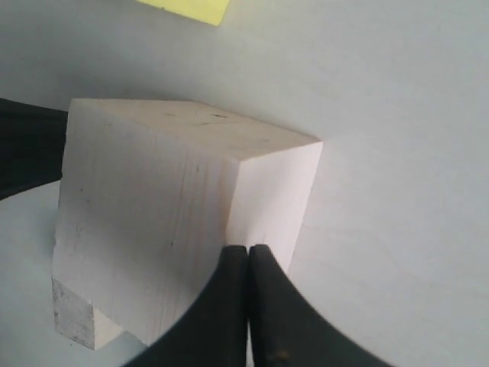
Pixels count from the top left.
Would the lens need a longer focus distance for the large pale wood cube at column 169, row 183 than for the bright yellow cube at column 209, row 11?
no
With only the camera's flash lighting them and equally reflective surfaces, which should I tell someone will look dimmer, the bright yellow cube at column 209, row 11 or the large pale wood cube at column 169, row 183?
the bright yellow cube
